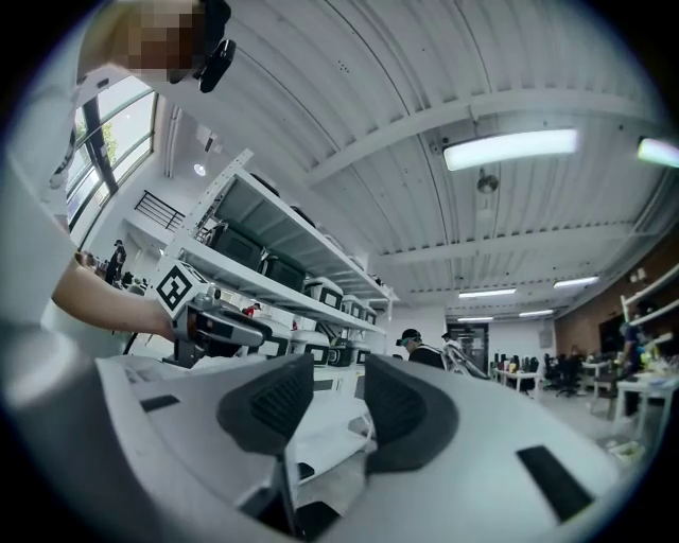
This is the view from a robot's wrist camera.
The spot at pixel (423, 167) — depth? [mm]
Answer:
1350 millimetres.
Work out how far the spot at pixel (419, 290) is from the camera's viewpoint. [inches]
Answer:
165.6 inches.
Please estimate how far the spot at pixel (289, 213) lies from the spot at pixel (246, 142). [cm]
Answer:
119.5 centimetres.
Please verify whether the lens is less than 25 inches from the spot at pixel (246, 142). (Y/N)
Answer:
N.
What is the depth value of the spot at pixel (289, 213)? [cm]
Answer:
85.1 centimetres.
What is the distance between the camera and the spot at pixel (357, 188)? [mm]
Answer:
1798 millimetres.
